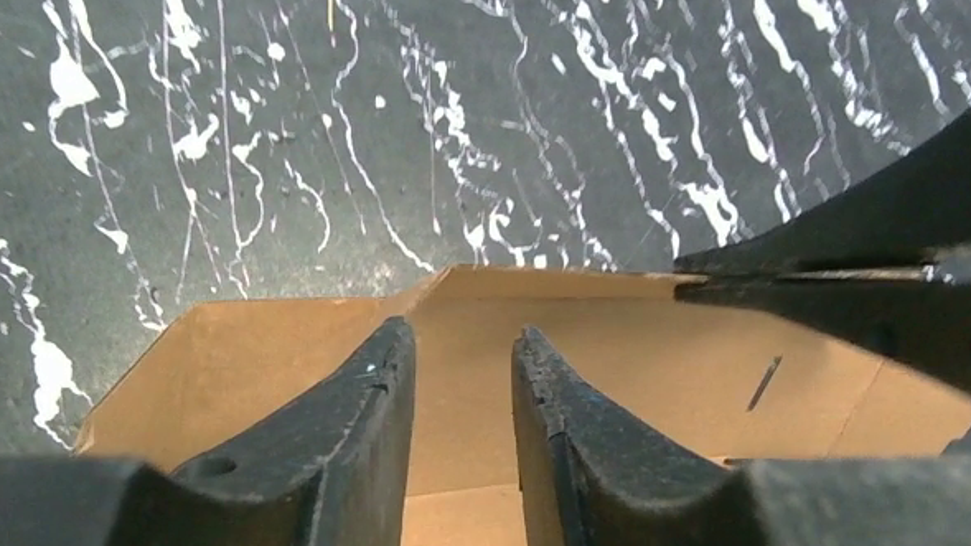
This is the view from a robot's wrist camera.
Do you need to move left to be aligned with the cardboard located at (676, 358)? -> nope
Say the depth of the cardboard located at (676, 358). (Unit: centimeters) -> 23.9 centimeters
